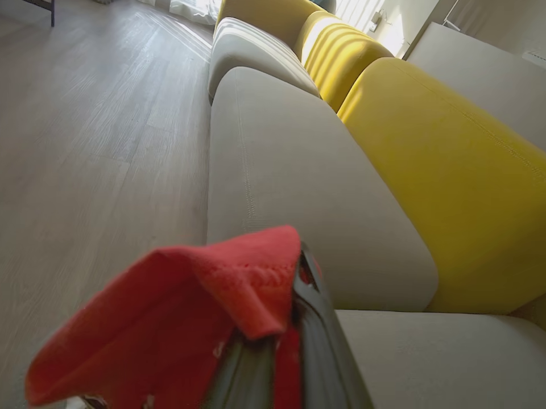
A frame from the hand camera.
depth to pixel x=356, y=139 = 47.0 inches
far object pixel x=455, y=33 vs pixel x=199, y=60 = pixel x=199, y=60
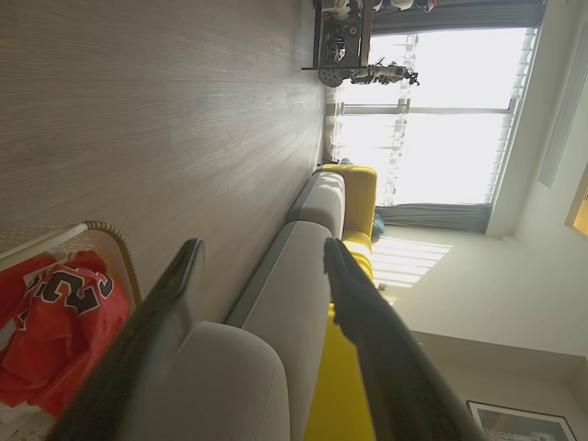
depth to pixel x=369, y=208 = 121.2 inches
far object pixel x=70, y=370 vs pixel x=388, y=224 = pixel x=388, y=224
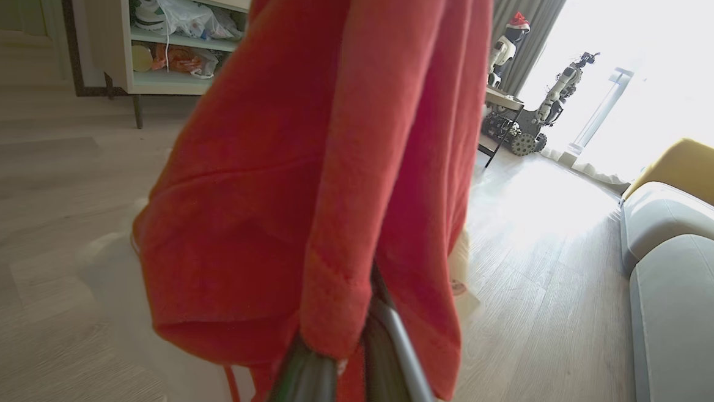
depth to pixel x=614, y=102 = 117.2 inches
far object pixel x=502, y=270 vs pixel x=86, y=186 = pixel x=502, y=270
